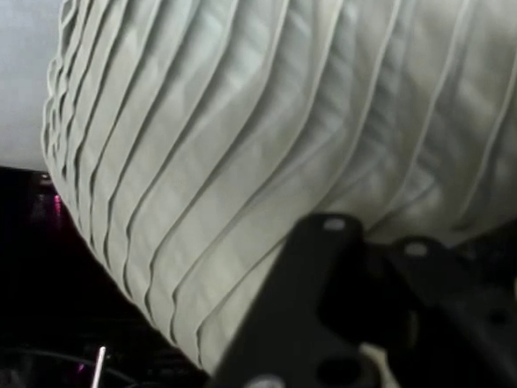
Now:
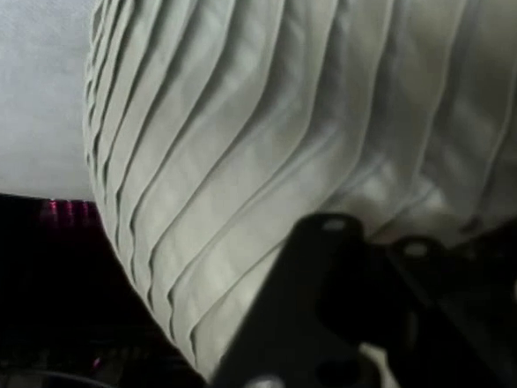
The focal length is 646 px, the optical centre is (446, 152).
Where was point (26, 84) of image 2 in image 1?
[39, 52]
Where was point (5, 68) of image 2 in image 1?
[21, 36]
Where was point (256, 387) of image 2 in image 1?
on the gripper
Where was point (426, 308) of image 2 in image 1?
on the gripper
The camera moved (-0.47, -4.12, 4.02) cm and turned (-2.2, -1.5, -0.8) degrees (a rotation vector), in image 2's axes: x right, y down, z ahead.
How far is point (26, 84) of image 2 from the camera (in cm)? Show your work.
Match in image 1: (39, 52)
Lens distortion: small
With the camera's turn undone = (39, 52) rotated by (2.2, 1.5, 0.8) degrees = (61, 23)
Parallax in y = 23 - 84 = -61 px
Pixels from centre = 23 - 152 = -129 px
Depth = (focal length × move down - pixels from centre × move ahead) / parallax = (646 × (-4.12) - (-129) × 4.02) / (-61) = (-2661.52 - (-518.58)) / (-61) = -2142.94 / (-61) = 35.1 cm
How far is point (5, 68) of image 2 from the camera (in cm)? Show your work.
Match in image 1: (21, 36)
Lens distortion: small
With the camera's turn undone = (21, 36) rotated by (2.2, 1.5, 0.8) degrees = (43, 7)
Parallax in y = 7 - 68 = -61 px
Pixels from centre = 7 - 152 = -145 px
Depth = (focal length × move down - pixels from centre × move ahead) / parallax = (646 × (-4.12) - (-145) × 4.02) / (-61) = (-2661.52 - (-582.9)) / (-61) = -2078.62 / (-61) = 34.1 cm
